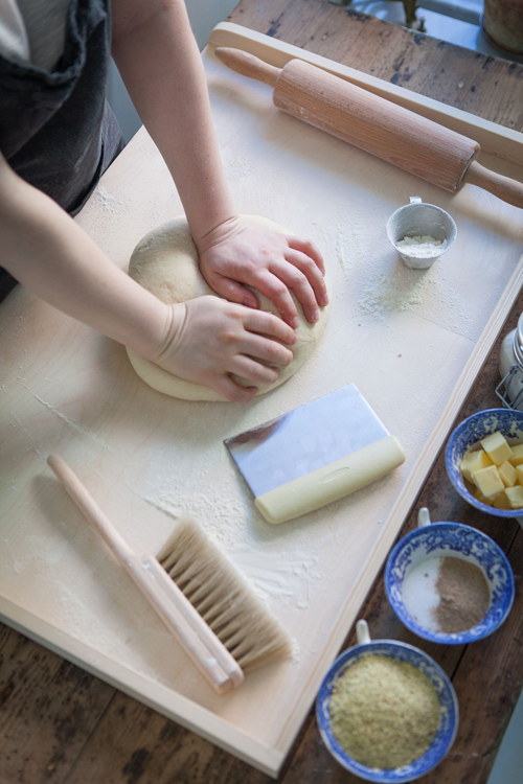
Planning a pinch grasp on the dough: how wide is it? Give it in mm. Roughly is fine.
224
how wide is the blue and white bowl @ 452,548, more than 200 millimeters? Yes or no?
no
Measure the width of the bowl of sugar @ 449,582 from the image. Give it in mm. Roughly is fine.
125
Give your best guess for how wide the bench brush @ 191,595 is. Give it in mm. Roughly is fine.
82
